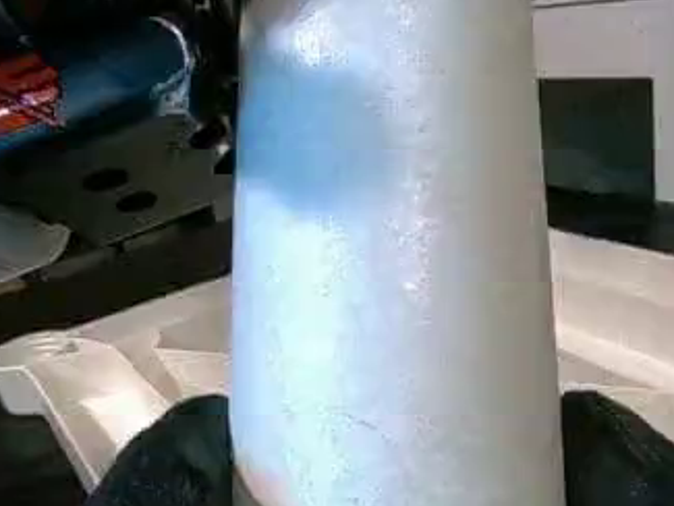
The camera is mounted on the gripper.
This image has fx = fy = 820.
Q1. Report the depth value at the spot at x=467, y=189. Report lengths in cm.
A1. Roughly 9.3 cm from the viewpoint.

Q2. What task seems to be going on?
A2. A gripper seems to be holding or about to grasp a large, pale, rounded object between its two dark fingertips.

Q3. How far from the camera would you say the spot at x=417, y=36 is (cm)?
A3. The depth is 10.1 cm.

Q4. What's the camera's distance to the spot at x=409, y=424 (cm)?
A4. 8.3 cm.

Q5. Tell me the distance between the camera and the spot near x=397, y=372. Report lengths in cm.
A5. That's 8.5 cm.

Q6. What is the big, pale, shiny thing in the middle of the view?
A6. It is a smooth, whitish cylinder-like object, though exactly what it is isn't clear.

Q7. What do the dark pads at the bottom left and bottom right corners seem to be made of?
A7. They seem to be made of a soft, rubbery or foam-like black material.

